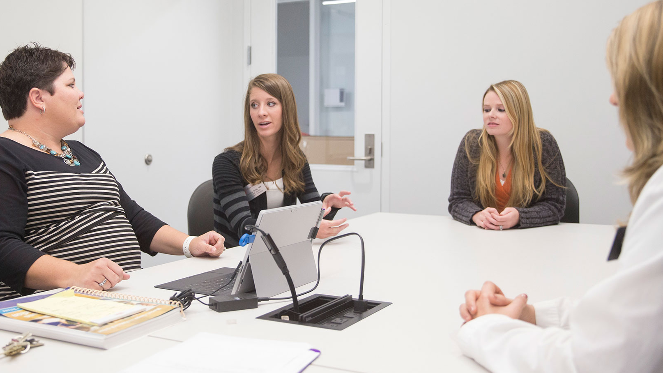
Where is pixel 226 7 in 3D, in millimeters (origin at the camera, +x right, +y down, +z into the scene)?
(-804, -1375, 4213)

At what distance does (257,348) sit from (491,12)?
3.10m

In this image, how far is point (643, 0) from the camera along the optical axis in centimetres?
318

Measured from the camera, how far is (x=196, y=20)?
12.8 feet

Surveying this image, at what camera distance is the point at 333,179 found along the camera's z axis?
4039 mm

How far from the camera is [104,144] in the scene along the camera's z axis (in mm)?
3177

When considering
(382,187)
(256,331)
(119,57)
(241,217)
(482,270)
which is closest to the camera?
(256,331)

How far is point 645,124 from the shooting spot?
2.48 feet

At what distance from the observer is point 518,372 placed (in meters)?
0.84

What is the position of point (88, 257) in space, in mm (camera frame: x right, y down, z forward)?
(-748, 217, 1702)

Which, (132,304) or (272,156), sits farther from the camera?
(272,156)

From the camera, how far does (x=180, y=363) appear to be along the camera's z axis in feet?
2.99

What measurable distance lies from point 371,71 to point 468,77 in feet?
2.21

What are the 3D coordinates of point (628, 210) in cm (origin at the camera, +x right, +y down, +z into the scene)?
(178, 14, 333)

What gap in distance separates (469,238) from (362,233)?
0.41 metres

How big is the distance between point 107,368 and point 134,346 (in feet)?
0.32

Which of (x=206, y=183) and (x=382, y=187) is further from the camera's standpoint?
(x=382, y=187)

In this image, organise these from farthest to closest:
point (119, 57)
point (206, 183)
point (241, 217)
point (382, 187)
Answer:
point (382, 187), point (119, 57), point (206, 183), point (241, 217)

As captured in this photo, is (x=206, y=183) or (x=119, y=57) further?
(x=119, y=57)

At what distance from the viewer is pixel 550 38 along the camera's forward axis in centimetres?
339

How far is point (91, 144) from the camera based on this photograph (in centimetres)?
308

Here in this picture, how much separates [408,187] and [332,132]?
70cm

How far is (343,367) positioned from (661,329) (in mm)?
470
